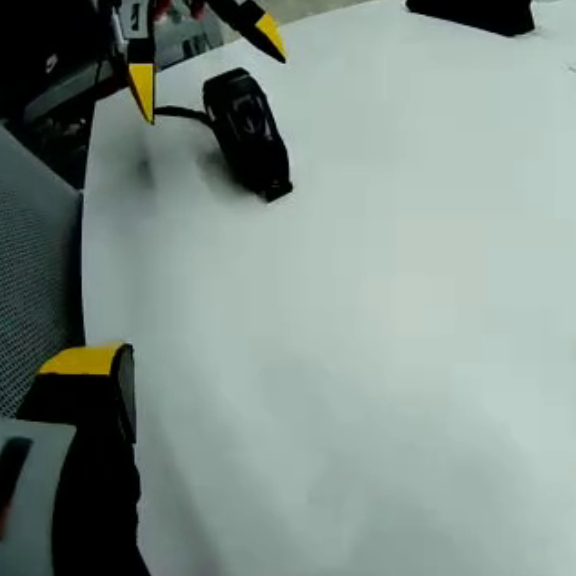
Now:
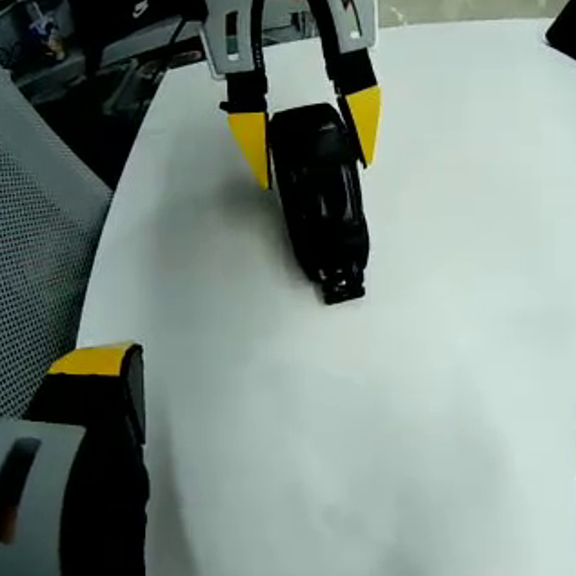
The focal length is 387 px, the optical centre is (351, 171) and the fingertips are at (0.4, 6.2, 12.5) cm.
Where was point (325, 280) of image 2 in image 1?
[259, 189]
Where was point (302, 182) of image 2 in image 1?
[234, 117]
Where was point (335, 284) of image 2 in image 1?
[269, 185]
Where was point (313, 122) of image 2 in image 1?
[231, 78]
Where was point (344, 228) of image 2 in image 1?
[267, 143]
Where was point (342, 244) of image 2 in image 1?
[269, 156]
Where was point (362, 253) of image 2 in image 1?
[284, 162]
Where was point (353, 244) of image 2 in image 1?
[277, 153]
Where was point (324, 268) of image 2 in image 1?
[257, 180]
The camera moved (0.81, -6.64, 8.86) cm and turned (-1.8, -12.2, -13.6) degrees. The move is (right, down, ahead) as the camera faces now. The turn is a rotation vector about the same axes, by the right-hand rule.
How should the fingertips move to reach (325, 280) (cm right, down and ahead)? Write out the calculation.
In image 1: (259, 189)
Lens distortion: small
Corrected for the turn = (259, 189) rotated by (1.8, 12.2, 13.6) degrees = (342, 165)
Parallax in y = 165 - 280 = -115 px
Pixels from centre = 165 - 171 = -6 px
Depth = (focal length · move down - pixels from centre · move ahead) / parallax = (387 · (-6.64) - (-6) · 8.86) / (-115) = (-2569.68 - (-53.16)) / (-115) = -2516.52 / (-115) = 21.9 cm
Right of the camera ≈ -1.5 cm
Down from the camera ≈ 6.4 cm
From the fingertips = (right, down, depth) - fingertips = (-1.5, 6.4, 21.9) - (0.4, 6.2, 12.5) = (-1.9, 0.2, 9.4) cm
Would closing now pinch that exact spot? no
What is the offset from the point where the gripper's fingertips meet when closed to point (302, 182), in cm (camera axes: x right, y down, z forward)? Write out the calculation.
In image 1: (234, 117)
Lens distortion: small
Corrected for the turn = (234, 117) rotated by (1.8, 12.2, 13.6) degrees = (335, 91)
Parallax in y = 91 - 182 = -91 px
Pixels from centre = 91 - 171 = -80 px
Depth = (focal length · move down - pixels from centre · move ahead) / parallax = (387 · (-6.64) - (-80) · 8.86) / (-91) = (-2569.68 - (-708.8)) / (-91) = -1860.88 / (-91) = 20.4 cm
Right of the camera = (x - centre x) · depth / focal length = (302 - 351) · 20.4 / 387 = -2.6 cm
Down from the camera = (y - centre y) · depth / focal length = (182 - 171) · 20.4 / 387 = 0.6 cm
From the fingertips = (right, down, depth) - fingertips = (-2.6, 0.6, 20.4) - (0.4, 6.2, 12.5) = (-3.0, -5.6, 7.9) cm
Would closing now pinch that exact spot? no
